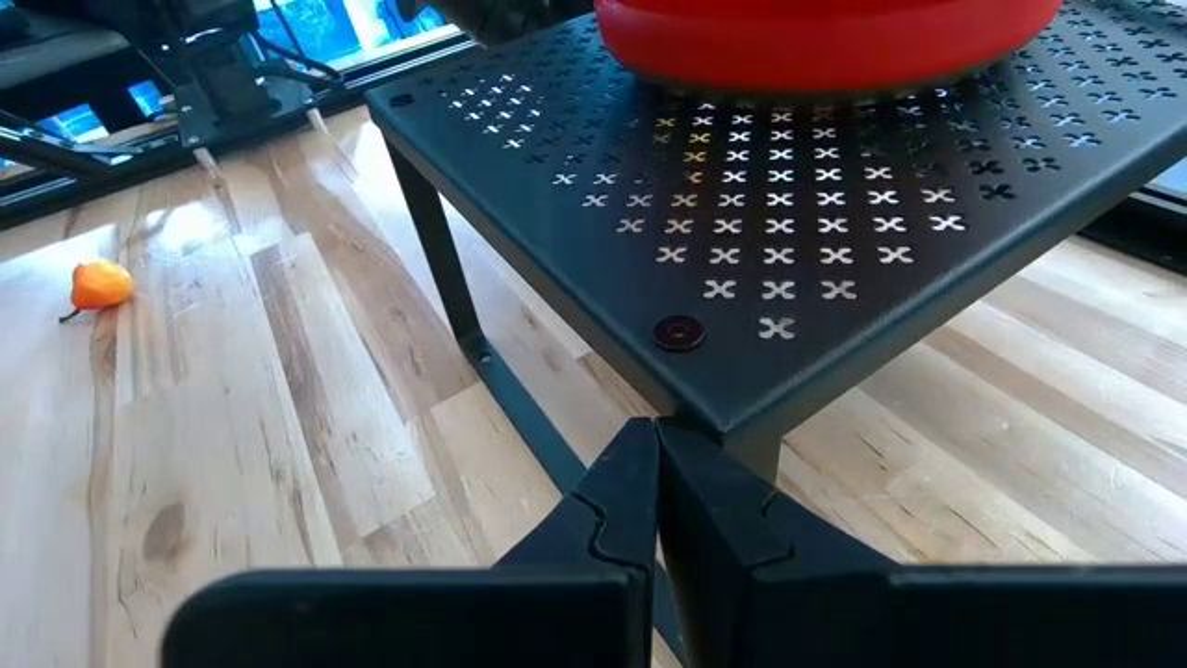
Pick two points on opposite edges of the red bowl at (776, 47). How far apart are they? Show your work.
Actual span ≈ 11.0 cm
Opposite edges: (609, 47), (1019, 47)
Span in the image = 1019 - 609 = 410 px
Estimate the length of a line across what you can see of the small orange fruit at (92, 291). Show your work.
Actual span ≈ 2.9 cm
Opposite edges: (84, 265), (98, 309)
Span in the image = √((98 - 84)² + (309 - 265)²) = 46 px
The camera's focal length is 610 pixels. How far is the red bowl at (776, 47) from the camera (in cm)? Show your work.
Distance from the camera = focal length × actual span / span in the image = 610 × 11.0 / 410 = 16.4 cm
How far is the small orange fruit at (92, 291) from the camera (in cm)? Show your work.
Distance from the camera = focal length × actual span / span in the image = 610 × 2.9 / 46 = 38.5 cm
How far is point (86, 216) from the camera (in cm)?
51.5
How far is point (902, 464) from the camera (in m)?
0.233
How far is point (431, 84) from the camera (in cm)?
23.4
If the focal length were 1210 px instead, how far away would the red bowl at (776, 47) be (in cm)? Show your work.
Distance from the camera = focal length × actual span / span in the image = 1210 × 11.0 / 410 = 32.5 cm
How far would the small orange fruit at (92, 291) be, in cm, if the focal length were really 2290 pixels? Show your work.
Distance from the camera = focal length × actual span / span in the image = 2290 × 2.9 / 46 = 144.4 cm
